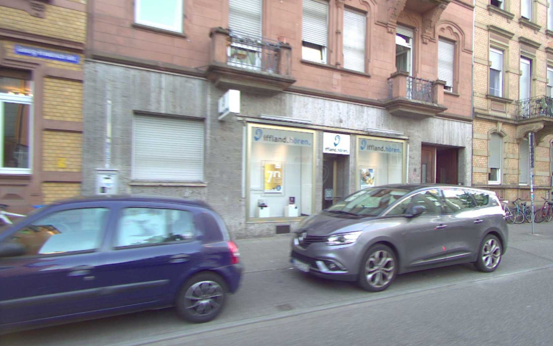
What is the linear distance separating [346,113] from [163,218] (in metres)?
7.87

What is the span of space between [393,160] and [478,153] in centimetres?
454

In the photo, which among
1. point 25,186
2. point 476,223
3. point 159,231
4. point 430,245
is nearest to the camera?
point 159,231

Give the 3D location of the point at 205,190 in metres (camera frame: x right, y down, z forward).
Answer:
(-1.81, 0.44, 8.46)

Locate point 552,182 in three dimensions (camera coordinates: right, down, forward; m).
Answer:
(14.40, 0.48, 16.22)

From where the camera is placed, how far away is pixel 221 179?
862 cm

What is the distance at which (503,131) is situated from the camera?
14.0 m

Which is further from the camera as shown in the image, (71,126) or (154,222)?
(71,126)

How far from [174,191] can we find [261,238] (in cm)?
255

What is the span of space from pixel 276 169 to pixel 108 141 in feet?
15.0

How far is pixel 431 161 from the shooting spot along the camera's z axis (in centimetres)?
1252

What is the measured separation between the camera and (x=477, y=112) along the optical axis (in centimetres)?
1302

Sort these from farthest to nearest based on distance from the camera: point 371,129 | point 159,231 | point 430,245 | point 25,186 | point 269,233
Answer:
point 371,129
point 269,233
point 25,186
point 430,245
point 159,231

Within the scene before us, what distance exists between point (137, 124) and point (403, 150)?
8.54m

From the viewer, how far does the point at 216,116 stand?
333 inches

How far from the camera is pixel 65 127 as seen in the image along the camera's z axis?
23.7 feet

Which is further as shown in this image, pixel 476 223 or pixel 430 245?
pixel 476 223

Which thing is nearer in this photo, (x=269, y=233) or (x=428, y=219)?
(x=428, y=219)

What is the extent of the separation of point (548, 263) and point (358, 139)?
6.23m

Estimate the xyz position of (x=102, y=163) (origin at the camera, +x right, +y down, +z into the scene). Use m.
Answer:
(-3.92, -0.19, 7.54)

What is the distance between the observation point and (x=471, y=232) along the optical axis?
5.80 metres

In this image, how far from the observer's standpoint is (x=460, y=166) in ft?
41.9

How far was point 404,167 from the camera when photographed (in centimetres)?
1133
